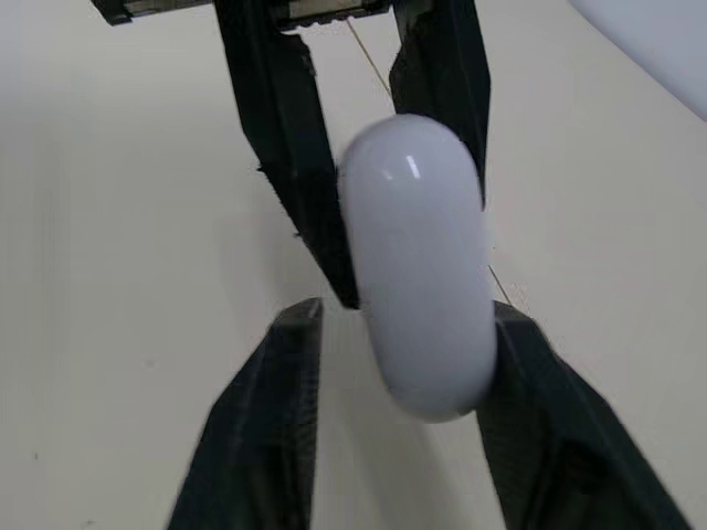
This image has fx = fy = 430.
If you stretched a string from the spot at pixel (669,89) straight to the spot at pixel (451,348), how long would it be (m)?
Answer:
Around 0.646 m.
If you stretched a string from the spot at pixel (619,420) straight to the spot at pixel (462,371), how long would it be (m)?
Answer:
Around 0.024 m.
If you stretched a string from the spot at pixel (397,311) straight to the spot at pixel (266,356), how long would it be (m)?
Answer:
Around 0.022 m.
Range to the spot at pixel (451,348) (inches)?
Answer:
The spot at pixel (451,348) sits about 2.5 in away.
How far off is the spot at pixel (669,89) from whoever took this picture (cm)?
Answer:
Roughly 53.1 cm.
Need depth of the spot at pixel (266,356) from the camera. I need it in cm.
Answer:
6.9 cm, roughly.
